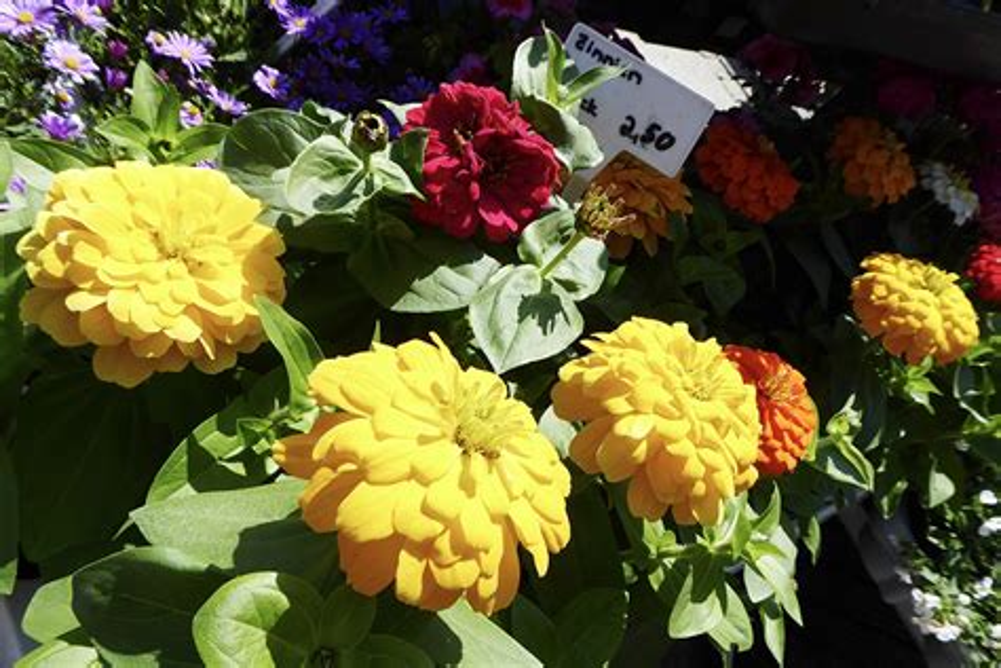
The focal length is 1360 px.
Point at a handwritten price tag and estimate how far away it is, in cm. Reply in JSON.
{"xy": [638, 104], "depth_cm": 59.6}
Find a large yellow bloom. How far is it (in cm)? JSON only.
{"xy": [427, 476], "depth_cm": 39.3}
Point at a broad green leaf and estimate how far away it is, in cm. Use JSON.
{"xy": [243, 531], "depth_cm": 43.4}
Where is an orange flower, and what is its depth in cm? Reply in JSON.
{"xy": [778, 409], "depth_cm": 53.9}
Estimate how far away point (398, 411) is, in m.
0.404
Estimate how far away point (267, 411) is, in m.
0.487
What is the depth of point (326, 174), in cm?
50.7
